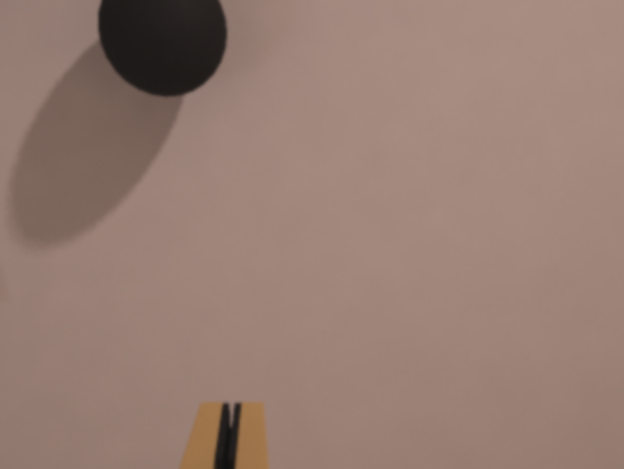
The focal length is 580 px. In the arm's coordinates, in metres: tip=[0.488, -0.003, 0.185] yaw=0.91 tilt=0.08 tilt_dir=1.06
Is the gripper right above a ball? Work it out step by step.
Ball: at (162, 30)
Spot straight below the gripper: (230, 152)
Offset right in the picture ~ -0.029 m
Offset up in the picture ~ 0.072 m
Picture right, in the arm's axes = (cos(yaw), sin(yaw)) = (cos(0.91), sin(0.91)) = (0.614, 0.790)
Picture up, in the arm's axes = (-sin(yaw), cos(yaw)) = (-0.790, 0.614)
Move = offset right * picture right + offset up * picture up = -0.029 * (0.614, 0.790) + 0.072 * (-0.790, 0.614) = (-0.075, 0.021) m
Target = tip + move = (0.488, -0.003) + (-0.075, 0.021) = (0.413, 0.018) m
Length of the move = sqrt((-0.075)**2 + 0.021**2) = 0.078 m
Lined up (within 0.02 m)? 0.078 >= 0.02, so no
